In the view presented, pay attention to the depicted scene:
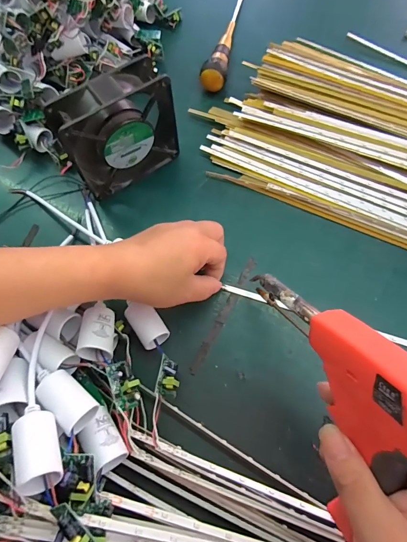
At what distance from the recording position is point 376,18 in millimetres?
523

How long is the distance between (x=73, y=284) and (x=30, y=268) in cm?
3.2

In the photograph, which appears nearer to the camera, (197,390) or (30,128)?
(197,390)

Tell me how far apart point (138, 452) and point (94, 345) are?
0.305 feet

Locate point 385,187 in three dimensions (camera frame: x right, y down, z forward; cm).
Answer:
(20.7, -9.6, 38.6)

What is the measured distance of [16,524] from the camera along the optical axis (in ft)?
0.779

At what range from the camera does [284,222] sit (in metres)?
0.388

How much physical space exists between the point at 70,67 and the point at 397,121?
0.408m

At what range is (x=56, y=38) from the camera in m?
0.385

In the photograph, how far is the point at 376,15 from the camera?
525 millimetres

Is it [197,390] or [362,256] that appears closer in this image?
[197,390]

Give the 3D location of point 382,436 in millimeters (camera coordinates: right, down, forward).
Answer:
(96, 89, 189)

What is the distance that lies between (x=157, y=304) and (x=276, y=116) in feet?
0.911

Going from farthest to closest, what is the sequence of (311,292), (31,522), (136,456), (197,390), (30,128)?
(30,128) > (311,292) > (197,390) > (136,456) > (31,522)

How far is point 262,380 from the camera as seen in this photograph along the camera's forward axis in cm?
33.1

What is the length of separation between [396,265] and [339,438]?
22.8 centimetres

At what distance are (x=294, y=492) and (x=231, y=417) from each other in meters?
0.075

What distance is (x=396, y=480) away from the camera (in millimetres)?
200

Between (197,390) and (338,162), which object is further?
(338,162)

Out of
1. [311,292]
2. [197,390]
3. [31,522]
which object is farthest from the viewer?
[311,292]

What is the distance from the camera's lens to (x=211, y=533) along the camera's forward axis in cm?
26.0

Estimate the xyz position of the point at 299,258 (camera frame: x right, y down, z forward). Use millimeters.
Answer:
(106, -14, 376)

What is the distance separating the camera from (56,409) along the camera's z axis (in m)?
0.254
